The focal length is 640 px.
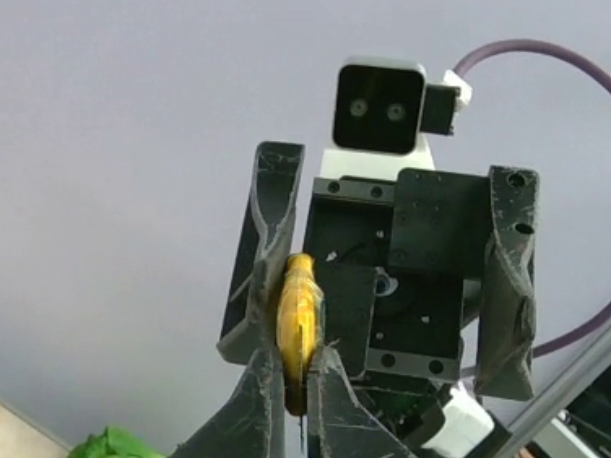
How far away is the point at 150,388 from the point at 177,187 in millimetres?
284

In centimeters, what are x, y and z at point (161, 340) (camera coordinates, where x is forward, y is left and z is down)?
(84.2, 19.4, 15.0)

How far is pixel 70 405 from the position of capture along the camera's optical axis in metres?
0.87

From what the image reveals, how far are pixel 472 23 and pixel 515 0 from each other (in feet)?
0.17

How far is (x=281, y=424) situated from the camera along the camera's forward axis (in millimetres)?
98

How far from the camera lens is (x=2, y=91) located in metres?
0.78

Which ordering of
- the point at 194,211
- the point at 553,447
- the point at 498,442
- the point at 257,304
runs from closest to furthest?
1. the point at 257,304
2. the point at 498,442
3. the point at 194,211
4. the point at 553,447

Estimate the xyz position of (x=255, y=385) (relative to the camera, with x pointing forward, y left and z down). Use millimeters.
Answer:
(114, 9, 29)

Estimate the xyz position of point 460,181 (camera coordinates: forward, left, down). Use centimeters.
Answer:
(29.3, -7.1, -2.1)

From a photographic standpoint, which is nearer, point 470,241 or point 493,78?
point 470,241

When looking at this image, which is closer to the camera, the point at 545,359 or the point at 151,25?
the point at 151,25

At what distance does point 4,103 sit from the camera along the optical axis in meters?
0.78

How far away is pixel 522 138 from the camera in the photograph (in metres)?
0.77

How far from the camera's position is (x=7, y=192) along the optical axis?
80.7 cm

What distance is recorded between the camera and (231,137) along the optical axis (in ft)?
2.57

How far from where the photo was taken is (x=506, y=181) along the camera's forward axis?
0.915 ft

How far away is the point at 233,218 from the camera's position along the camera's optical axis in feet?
2.64

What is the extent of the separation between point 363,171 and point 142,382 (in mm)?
640

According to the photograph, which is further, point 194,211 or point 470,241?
point 194,211

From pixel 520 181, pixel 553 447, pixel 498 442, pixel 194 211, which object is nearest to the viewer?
pixel 520 181

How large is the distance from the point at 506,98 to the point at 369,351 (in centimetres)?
57.5

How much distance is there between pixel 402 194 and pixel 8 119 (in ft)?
2.15
